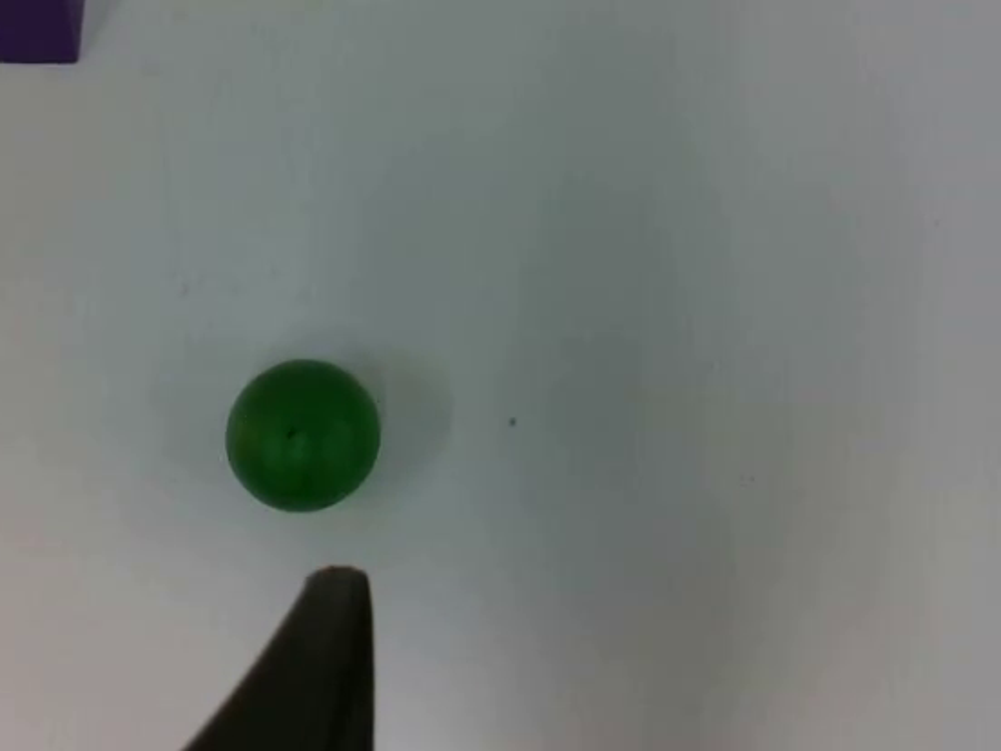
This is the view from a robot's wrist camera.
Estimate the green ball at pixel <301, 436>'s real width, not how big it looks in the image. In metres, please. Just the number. 0.044
